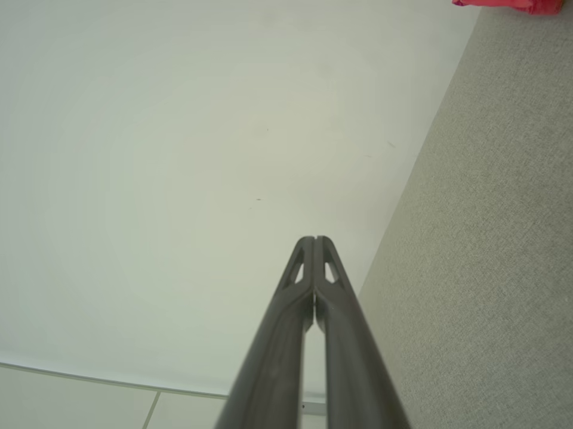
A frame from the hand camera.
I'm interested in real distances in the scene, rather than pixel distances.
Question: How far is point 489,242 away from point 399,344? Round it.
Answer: approximately 18 centimeters

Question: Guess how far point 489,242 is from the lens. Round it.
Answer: approximately 21 centimeters

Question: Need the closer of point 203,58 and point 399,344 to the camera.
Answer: point 399,344

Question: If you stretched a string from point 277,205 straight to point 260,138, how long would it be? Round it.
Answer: approximately 14 centimeters

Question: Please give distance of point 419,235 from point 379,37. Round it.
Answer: approximately 34 centimeters

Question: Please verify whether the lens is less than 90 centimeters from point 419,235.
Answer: yes

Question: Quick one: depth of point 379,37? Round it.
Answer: approximately 48 centimeters

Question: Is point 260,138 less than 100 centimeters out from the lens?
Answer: yes

